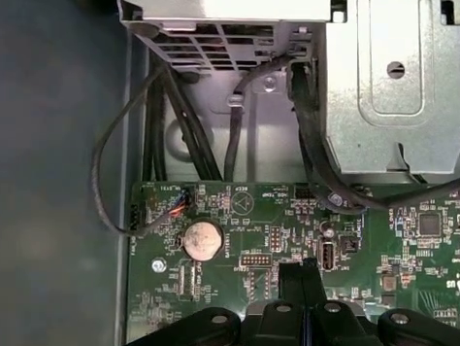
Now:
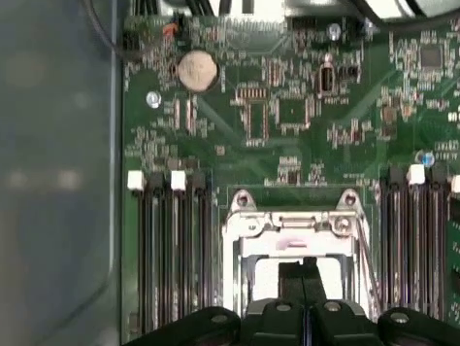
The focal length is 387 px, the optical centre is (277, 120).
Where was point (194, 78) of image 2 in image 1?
[199, 249]
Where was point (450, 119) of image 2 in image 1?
[449, 286]
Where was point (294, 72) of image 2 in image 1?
[296, 239]
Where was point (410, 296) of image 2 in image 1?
out of view
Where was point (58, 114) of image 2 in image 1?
[68, 331]
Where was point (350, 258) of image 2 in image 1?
out of view
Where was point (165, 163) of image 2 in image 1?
hidden
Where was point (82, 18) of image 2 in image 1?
[92, 217]
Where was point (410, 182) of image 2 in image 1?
out of view
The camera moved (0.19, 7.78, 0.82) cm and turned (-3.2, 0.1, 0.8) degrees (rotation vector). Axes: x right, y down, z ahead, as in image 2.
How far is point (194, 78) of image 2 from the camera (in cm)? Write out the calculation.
Same point in image 1: (199, 249)
Lens distortion: small
Without the rotation = (199, 249) rotated by (3.2, -0.1, -0.8) degrees = (201, 226)
Disparity in y = 226 - 78 = 148 px
Pixels from centre = 226 - 120 = 106 px
Depth = (focal length * move down - pixels from centre * move ahead) / disparity = (387 * 7.78 - 106 * 0.82) / 148 = (3010.86 - 86.92) / 148 = 2923.94 / 148 = 19.8 cm
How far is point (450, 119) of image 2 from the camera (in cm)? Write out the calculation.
Same point in image 1: (449, 286)
Lens distortion: small
Without the rotation = (449, 286) rotated by (3.2, -0.1, -0.8) degrees = (447, 259)
Disparity in y = 259 - 119 = 140 px
Pixels from centre = 259 - 120 = 139 px
Depth = (focal length * move down - pixels from centre * move ahead) / disparity = (387 * 7.78 - 139 * 0.82) / 140 = (3010.86 - 113.98) / 140 = 2896.88 / 140 = 20.7 cm
